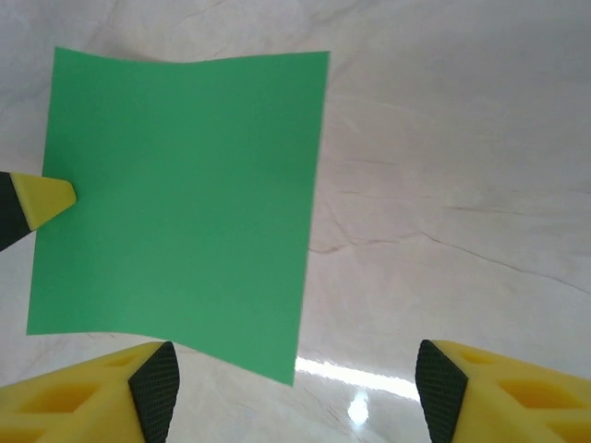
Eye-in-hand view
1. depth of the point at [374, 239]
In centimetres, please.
18.6
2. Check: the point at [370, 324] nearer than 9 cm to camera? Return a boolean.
False
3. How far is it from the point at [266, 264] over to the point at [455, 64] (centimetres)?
14.3
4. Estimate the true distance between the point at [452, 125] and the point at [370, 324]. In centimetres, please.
10.6
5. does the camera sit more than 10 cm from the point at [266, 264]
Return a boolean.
True
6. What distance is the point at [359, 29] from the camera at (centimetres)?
18.6
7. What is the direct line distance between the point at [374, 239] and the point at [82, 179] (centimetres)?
22.5
